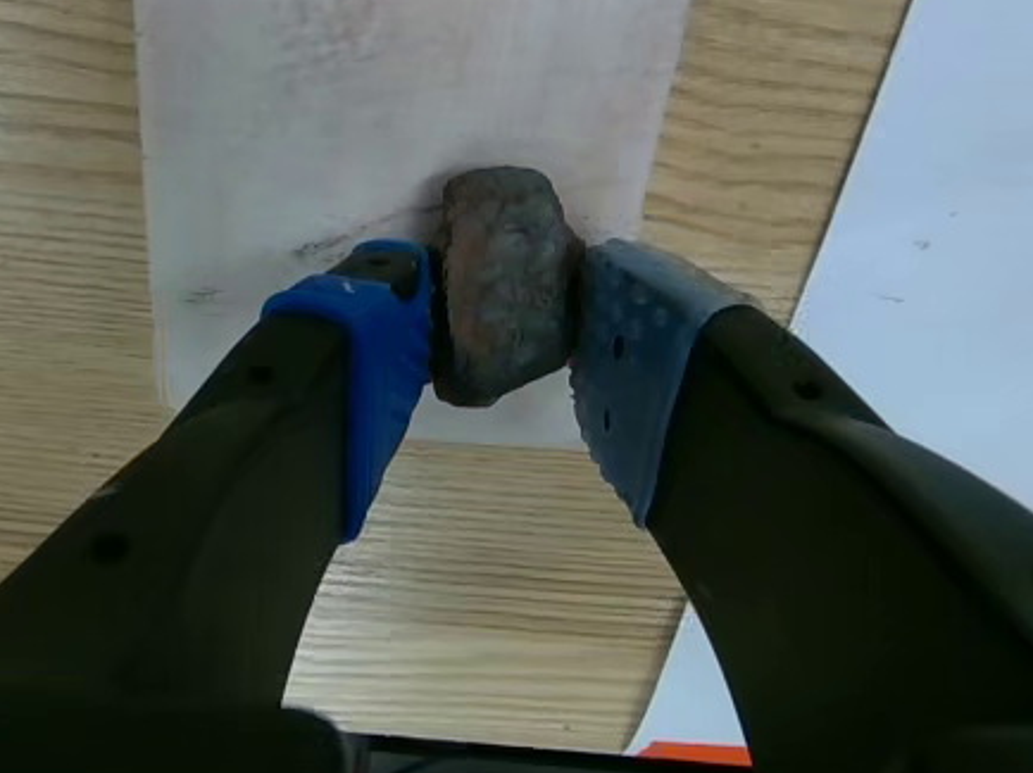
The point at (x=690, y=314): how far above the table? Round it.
3 cm
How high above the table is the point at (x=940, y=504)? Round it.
6 cm
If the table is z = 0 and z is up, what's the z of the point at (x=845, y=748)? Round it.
7 cm
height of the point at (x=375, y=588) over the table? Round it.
0 cm
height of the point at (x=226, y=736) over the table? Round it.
9 cm
